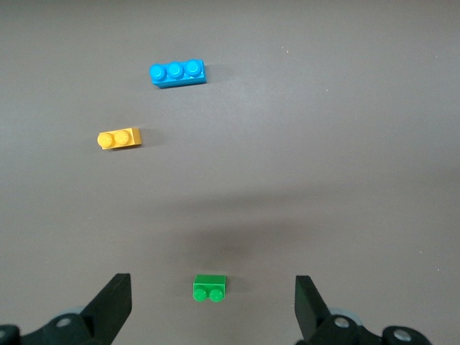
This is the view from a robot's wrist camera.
Operator: For a loop over y counting down from height-1 in top-left-origin pixel coordinates, which is reached first, the green two-stud brick near (208, 287) or the blue brick near (171, 75)? Answer in JSON.
Robot: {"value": "the green two-stud brick"}
Operator: If I crop a thin strip at a time from the left side, which of the yellow block near (128, 136) or the green two-stud brick near (208, 287) stays in the picture longer? Answer in JSON.
Robot: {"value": "the green two-stud brick"}
Operator: If the photo were rotated 180 degrees, would the green two-stud brick near (208, 287) be to the right or left of the yellow block near (128, 136)? Answer in JSON.
Robot: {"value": "left"}
Operator: In a NumPy image array indexed as img[row, col] with row 0 at the top, is the row index of the blue brick near (171, 75) larger than that of the yellow block near (128, 136)? Answer in JSON.
Robot: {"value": "no"}
